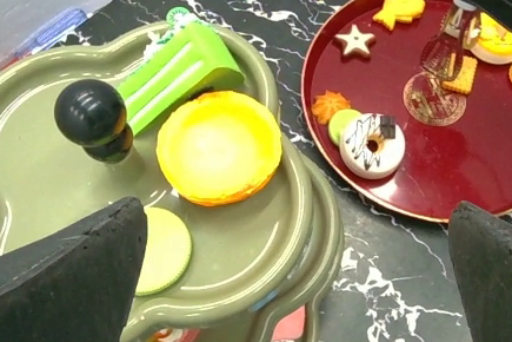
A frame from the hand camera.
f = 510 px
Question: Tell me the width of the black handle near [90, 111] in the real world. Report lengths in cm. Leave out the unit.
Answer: 2.7

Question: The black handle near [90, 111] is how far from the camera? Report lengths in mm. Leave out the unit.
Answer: 211

